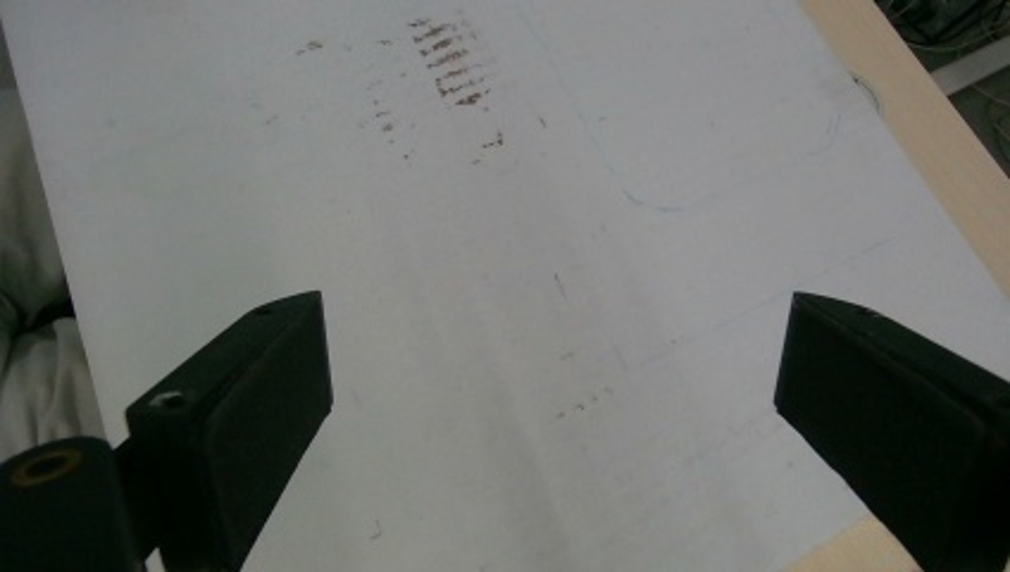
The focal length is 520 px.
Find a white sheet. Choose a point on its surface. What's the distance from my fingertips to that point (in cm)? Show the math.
Where the fingertips would meet: at (545, 315), depth: about 11.2 cm
White sheet: at (501, 239), depth: about 29.8 cm
Ahead = object depth - fingertip depth = 29.8 - 11.2 = 18.6 cm
Right of the fingertips: about -1.0 cm
Down from the fingertips: about -3.3 cm
Straight-line distance = sqrt(ahead^2 + right^2 + down^2) = sqrt(18.6^2 + (-1.0)^2 + (-3.3)^2) = 18.9 cm
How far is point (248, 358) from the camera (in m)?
0.070
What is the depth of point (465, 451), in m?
0.262
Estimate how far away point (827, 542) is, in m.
0.268
